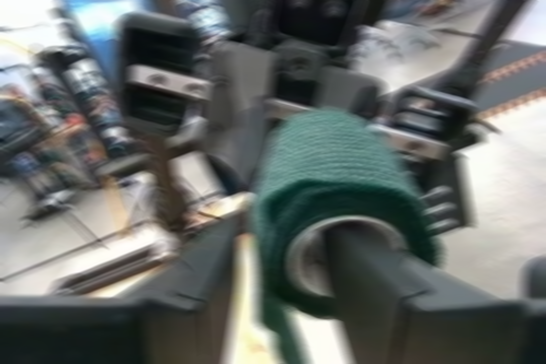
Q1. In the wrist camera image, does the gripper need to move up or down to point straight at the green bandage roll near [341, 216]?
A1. up

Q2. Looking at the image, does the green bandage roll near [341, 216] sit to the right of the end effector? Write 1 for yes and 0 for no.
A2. 1

